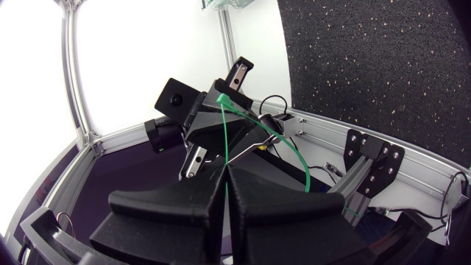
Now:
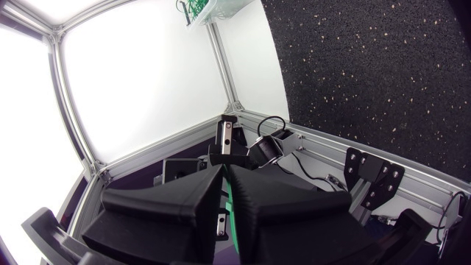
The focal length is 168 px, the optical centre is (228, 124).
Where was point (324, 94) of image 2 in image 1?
[327, 78]
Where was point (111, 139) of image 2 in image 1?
[110, 111]
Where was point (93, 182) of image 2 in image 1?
[84, 151]
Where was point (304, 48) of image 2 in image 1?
[311, 36]
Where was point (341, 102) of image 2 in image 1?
[343, 86]
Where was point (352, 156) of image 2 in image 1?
[353, 137]
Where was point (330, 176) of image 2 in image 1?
[328, 164]
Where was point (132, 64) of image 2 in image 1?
[143, 39]
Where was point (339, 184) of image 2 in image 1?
[337, 172]
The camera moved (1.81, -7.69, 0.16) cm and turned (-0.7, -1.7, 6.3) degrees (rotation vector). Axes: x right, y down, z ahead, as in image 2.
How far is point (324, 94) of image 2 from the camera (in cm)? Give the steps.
Same point in image 1: (327, 78)
Lens distortion: too large to triangulate
Depth ≈ 35.3 cm
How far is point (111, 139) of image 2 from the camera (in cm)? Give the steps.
Same point in image 1: (110, 111)
Lens distortion: too large to triangulate
Depth ≈ 61.6 cm
